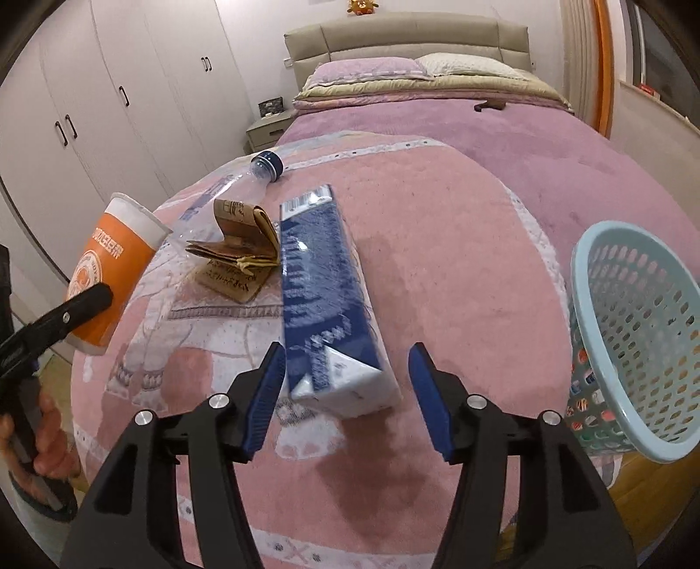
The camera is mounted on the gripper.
From the viewpoint of this photo, the folded brown paper bag at 238,245 is 22cm away.
From the camera, point 269,163 is more distant than point 425,295 by 12cm.
Measured point to point, the folded brown paper bag at 238,245 and point 523,364 are 23cm apart.
The distance between the lens and point 172,201 is 37cm.
The distance from the camera to point 355,390 is 9cm.
